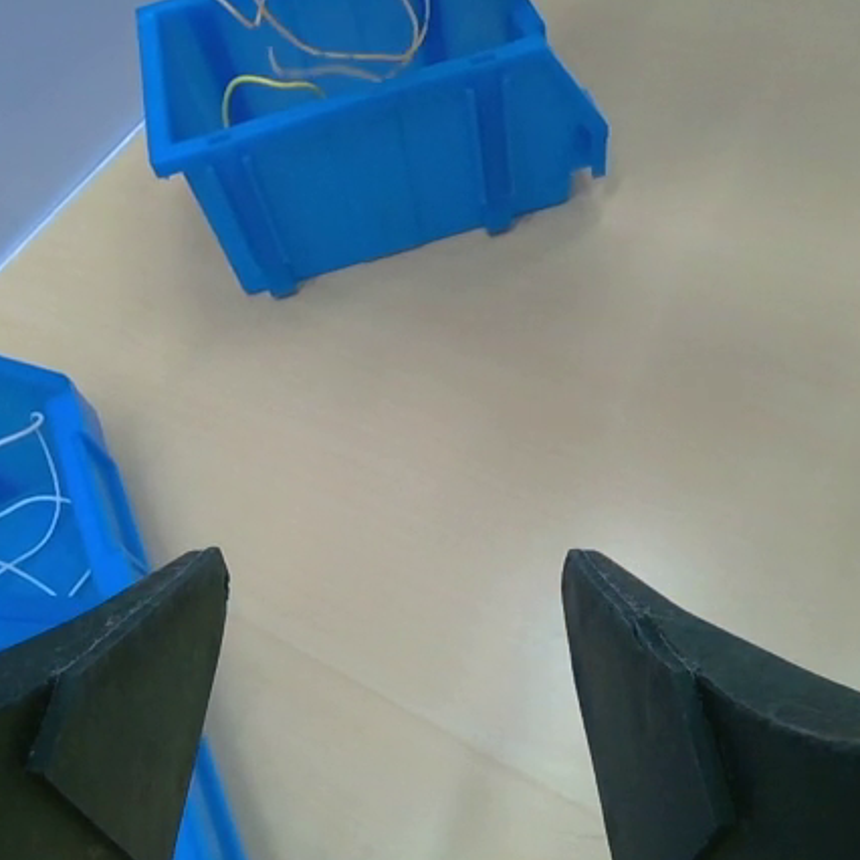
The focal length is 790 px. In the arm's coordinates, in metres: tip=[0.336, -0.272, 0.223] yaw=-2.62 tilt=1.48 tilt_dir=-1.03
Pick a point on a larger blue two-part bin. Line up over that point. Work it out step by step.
Larger blue two-part bin: pixel (362, 172)
Going straight down, the gripper lands at: (497, 793)
Gap right in the picture ≈ -0.047 m
Gap up in the picture ≈ 0.290 m
Picture right, in the arm's axes = (cos(yaw), sin(yaw)) = (cos(-2.62), sin(-2.62)) = (-0.867, -0.498)
Picture up, in the arm's axes = (-sin(yaw), cos(yaw)) = (0.498, -0.867)
Move = gap right × picture right + gap up × picture up = -0.047 × (-0.867, -0.498) + 0.290 × (0.498, -0.867) = (0.185, -0.228) m
New position = tip + move = (0.336, -0.272) + (0.185, -0.228) = (0.521, -0.500) m
Distance to move = √(0.185² + (-0.228)²) = 0.294 m
Lined up before moving (within 0.02 m)? 0.294 ≥ 0.02, so no
